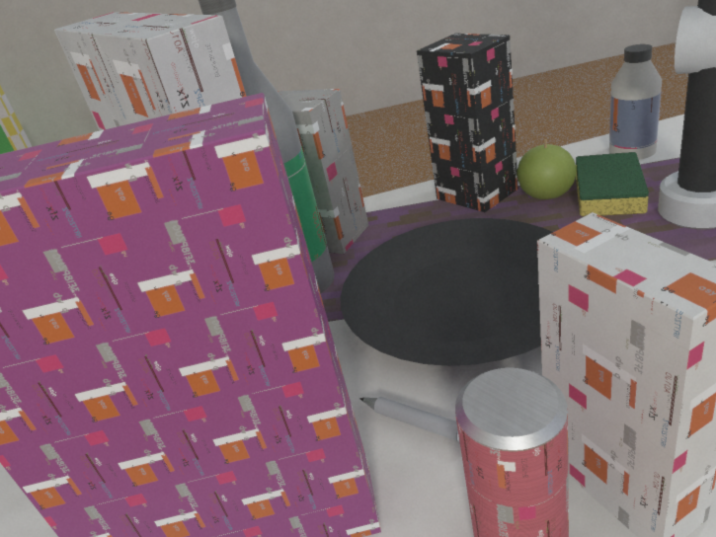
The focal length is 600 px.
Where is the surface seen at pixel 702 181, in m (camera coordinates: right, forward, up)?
(0.337, 0.584, 0.085)

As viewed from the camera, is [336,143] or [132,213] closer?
[132,213]

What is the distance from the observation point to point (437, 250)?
0.645 meters

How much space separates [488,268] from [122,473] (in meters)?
0.396

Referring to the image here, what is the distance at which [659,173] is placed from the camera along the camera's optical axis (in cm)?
70.9

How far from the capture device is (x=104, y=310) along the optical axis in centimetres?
27.7

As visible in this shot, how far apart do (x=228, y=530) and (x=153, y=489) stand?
2.29 inches

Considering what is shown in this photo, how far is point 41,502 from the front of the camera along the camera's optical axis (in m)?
0.334

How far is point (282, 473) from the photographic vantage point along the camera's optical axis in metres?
0.349

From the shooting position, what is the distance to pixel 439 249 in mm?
646

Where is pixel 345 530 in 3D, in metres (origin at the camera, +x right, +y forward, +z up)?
(-0.008, 0.385, -0.168)

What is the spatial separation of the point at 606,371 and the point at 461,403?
85 mm

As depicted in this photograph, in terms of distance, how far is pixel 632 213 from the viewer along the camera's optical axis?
0.645m

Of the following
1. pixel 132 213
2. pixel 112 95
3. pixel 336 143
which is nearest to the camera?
pixel 132 213

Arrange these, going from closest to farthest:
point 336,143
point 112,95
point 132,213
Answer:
point 132,213 → point 112,95 → point 336,143

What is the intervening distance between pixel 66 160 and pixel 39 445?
15.3 cm

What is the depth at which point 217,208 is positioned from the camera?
25.8cm

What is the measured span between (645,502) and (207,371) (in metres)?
0.251

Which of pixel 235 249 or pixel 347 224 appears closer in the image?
pixel 235 249

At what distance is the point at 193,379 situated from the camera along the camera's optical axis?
30.4 centimetres

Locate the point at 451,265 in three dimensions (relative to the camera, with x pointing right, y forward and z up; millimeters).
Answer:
(98, 625, 4)

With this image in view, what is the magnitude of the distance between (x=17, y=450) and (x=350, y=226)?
0.445m
